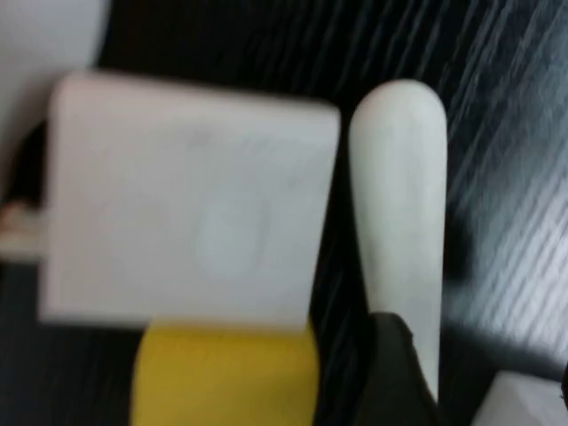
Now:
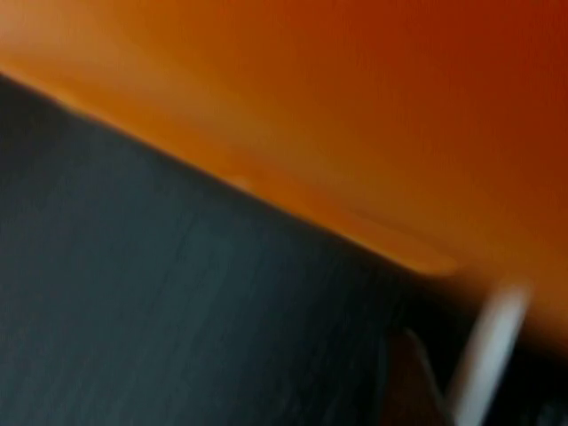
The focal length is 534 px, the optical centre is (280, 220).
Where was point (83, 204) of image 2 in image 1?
out of view
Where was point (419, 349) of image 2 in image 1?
on the gripper
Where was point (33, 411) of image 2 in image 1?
out of view
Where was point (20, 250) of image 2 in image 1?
out of view
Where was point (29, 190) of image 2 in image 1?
out of view
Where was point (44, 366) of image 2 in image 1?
out of view
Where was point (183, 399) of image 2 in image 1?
out of view
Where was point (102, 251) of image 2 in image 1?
out of view
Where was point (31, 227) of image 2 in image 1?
out of view
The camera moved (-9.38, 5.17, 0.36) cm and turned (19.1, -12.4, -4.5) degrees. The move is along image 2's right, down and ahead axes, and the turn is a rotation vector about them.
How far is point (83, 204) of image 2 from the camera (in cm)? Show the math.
Same point in image 1: out of view, so can't triangulate
Depth ≈ 14.8 cm
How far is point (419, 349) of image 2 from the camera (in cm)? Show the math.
Same point in image 1: it moves with the camera, so can't triangulate
Depth ≈ 9.2 cm
